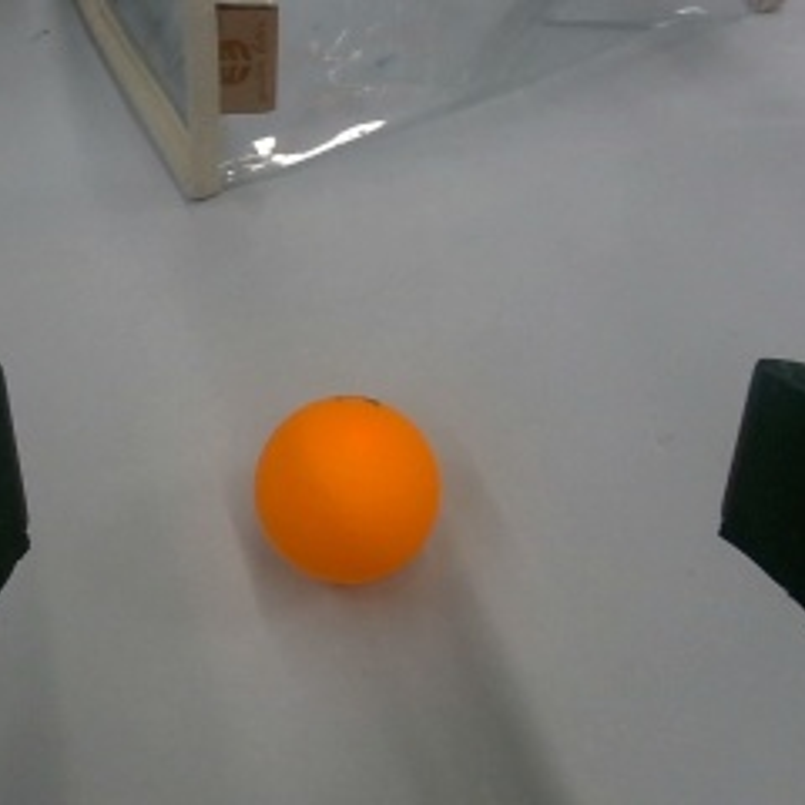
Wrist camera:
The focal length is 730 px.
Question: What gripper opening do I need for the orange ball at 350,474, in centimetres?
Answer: My estimate is 3.8 centimetres.

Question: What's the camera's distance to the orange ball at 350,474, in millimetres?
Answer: I'd estimate 144 millimetres.

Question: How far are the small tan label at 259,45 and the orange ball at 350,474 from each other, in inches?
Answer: 5.1 inches

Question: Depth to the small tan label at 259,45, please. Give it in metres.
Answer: The camera is 0.203 metres from the small tan label at 259,45.

